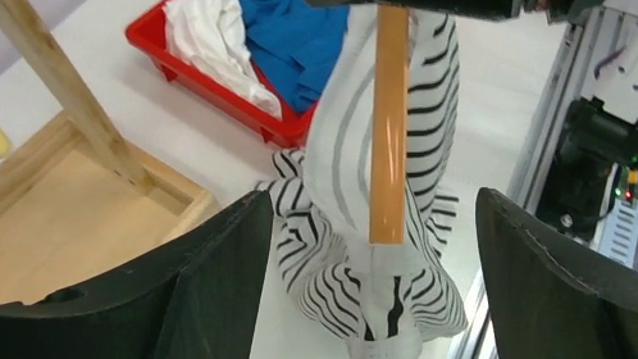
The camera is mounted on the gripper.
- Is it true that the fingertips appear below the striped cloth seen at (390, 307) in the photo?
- No.
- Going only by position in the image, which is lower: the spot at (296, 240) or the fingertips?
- The spot at (296, 240) is lower in the image.
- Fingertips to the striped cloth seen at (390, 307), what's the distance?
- It's 1.6 in.
